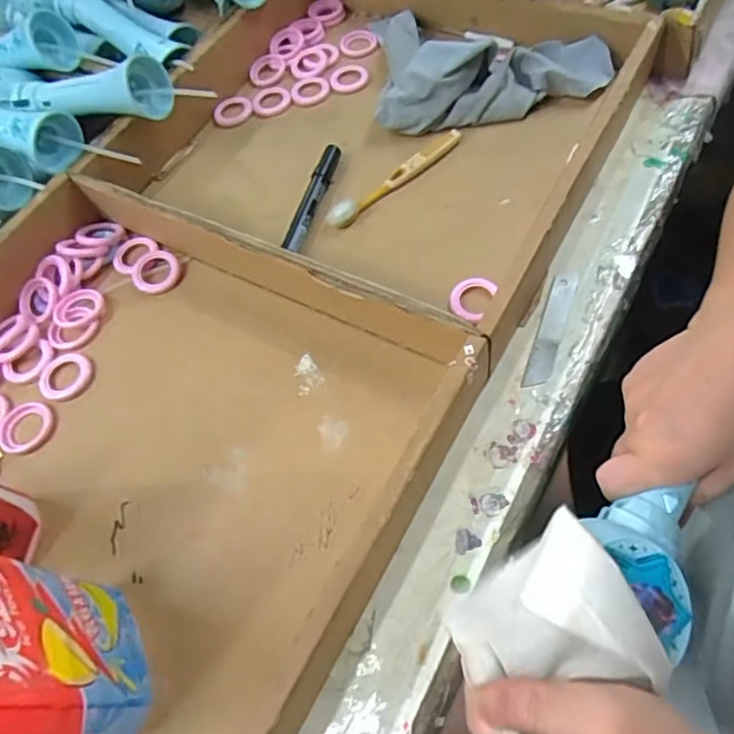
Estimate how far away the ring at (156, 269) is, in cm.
47.2
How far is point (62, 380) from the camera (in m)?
0.434
